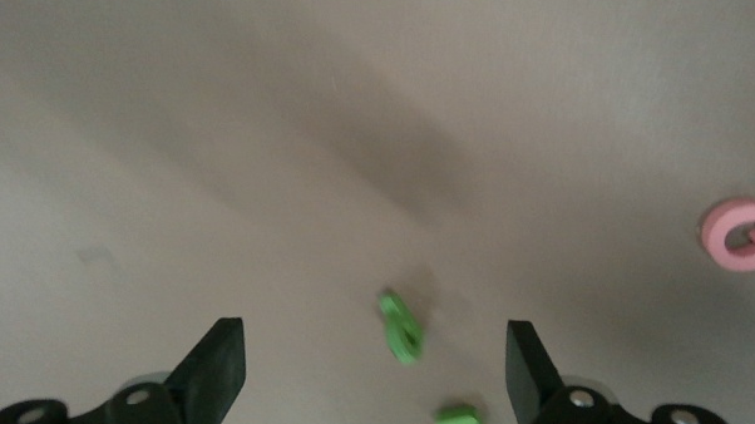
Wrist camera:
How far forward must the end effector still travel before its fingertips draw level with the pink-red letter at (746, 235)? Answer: About 59 millimeters
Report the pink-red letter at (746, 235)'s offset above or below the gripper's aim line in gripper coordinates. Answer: Up 26 millimeters
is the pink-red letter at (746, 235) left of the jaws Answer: No
